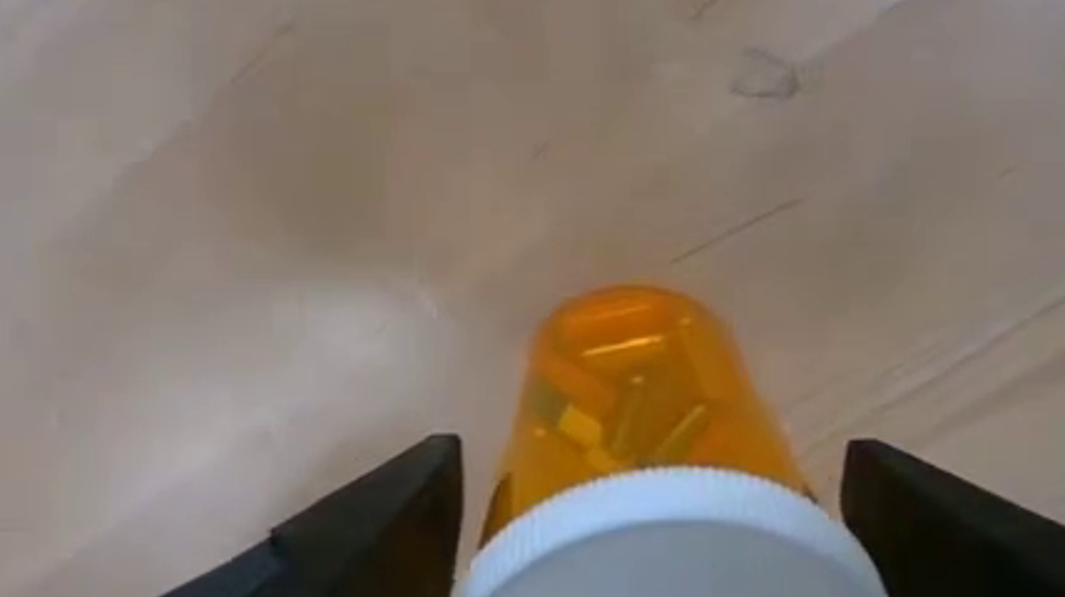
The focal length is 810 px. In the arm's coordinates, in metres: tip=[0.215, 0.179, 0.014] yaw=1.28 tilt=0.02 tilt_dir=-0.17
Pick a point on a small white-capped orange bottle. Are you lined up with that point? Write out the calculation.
Small white-capped orange bottle: at (650, 533)
Where the gripper would land: (669, 477)
Offset right in the image ~ -0.005 m
Offset up in the image ~ 0.017 m, ignoring height (the point only appears below the landing spot because of the viewpoint)
Image right, in the arm's axes = (cos(yaw), sin(yaw)) = (cos(1.28), sin(1.28)) = (0.287, 0.958)
Image up, in the arm's axes = (-sin(yaw), cos(yaw)) = (-0.958, 0.287)
Move = offset right * image right + offset up * image up = -0.005 * (0.287, 0.958) + 0.017 * (-0.958, 0.287) = (-0.018, 0.000) m
Target = tip + move = (0.215, 0.179) + (-0.018, 0.000) = (0.197, 0.179) m
Distance to move = sqrt((-0.018)**2 + 0.000**2) = 0.018 m
Lined up (within 0.02 m)? 0.018 < 0.02, so yes
